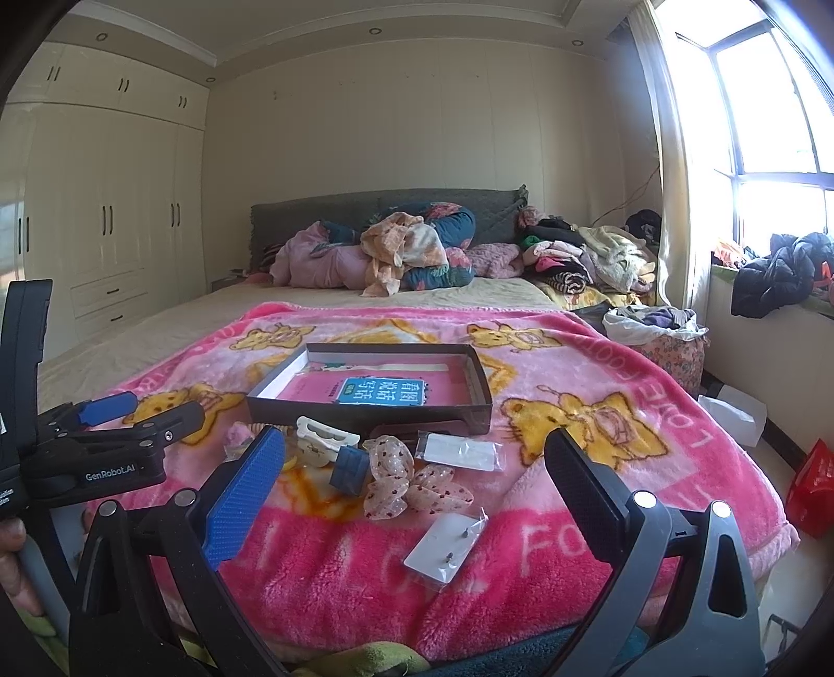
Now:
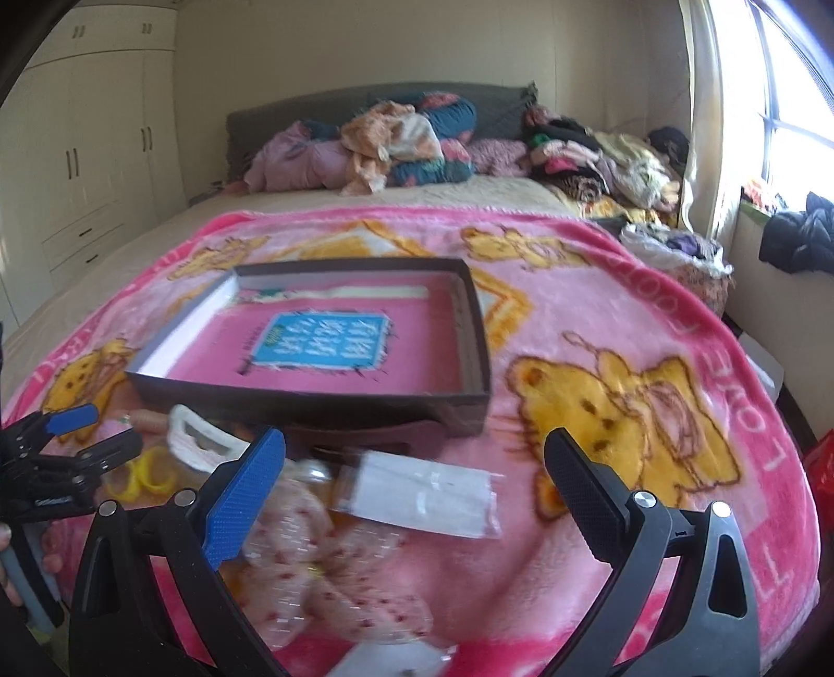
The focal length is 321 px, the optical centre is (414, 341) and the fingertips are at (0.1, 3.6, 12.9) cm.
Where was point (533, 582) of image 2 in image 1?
[523, 483]
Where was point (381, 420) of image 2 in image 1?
[432, 419]
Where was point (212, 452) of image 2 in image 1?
[332, 439]
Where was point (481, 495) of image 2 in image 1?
[490, 452]
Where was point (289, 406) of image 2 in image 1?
[375, 416]
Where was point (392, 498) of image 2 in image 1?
[444, 452]
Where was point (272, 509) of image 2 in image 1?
[386, 451]
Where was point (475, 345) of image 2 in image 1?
[481, 389]
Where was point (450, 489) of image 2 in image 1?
[474, 449]
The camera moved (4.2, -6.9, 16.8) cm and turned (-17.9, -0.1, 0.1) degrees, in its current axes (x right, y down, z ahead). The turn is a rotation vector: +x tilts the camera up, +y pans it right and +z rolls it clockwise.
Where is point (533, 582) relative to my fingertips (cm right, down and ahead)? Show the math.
In image 1: (523, 483)
Lens distortion: too large to triangulate
Estimated depth ≈ 11.1 cm
Right of the camera ≈ 5.6 cm
Down from the camera ≈ 11.3 cm
From the fingertips = (right, down, depth) - fingertips = (5.6, 11.3, 11.1) - (0.1, 3.6, 12.9) = (5.5, 7.7, -1.8) cm
If I closed now, would that point be between the fingertips? no
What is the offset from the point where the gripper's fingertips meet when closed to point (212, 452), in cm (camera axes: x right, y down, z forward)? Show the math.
In image 1: (332, 439)
Lens distortion: too large to triangulate
Estimated depth ≈ 16.4 cm
Right of the camera ≈ -12.7 cm
Down from the camera ≈ 7.0 cm
From the fingertips = (right, down, depth) - fingertips = (-12.7, 7.0, 16.4) - (0.1, 3.6, 12.9) = (-12.8, 3.4, 3.5) cm
If I closed now, would that point be between the fingertips? no
